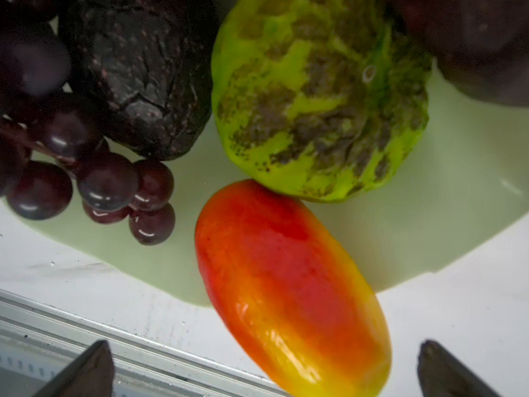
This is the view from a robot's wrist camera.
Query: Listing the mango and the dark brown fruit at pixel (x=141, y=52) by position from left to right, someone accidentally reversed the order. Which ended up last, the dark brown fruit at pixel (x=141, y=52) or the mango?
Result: the dark brown fruit
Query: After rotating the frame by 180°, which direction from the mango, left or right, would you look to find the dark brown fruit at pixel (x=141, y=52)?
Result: right
